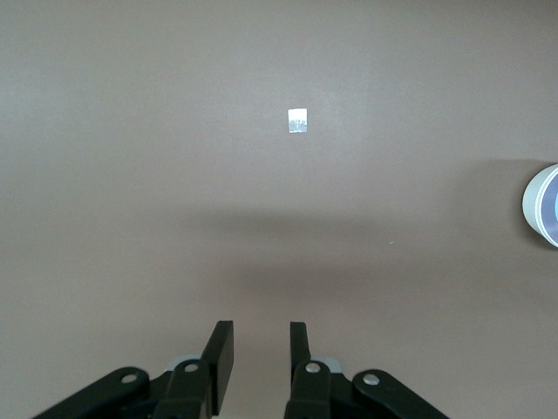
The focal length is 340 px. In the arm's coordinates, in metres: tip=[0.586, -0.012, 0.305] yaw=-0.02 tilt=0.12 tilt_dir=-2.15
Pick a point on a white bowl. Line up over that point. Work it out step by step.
White bowl: at (541, 192)
Going straight down, the gripper lands at: (288, 215)
Error right in the picture ≈ 0.323 m
Error up in the picture ≈ 0.032 m
Picture right, in the arm's axes = (cos(yaw), sin(yaw)) = (cos(-0.02), sin(-0.02)) = (1.000, -0.020)
Picture up, in the arm's axes = (-sin(yaw), cos(yaw)) = (0.020, 1.000)
Move = error right × picture right + error up × picture up = 0.323 × (1.000, -0.020) + 0.032 × (0.020, 1.000) = (0.324, 0.026) m
Target = tip + move = (0.586, -0.012) + (0.324, 0.026) = (0.910, 0.014) m
Length of the move = √(0.324² + 0.026²) = 0.325 m
Lined up already (within 0.02 m)? 0.325 ≥ 0.02, so no
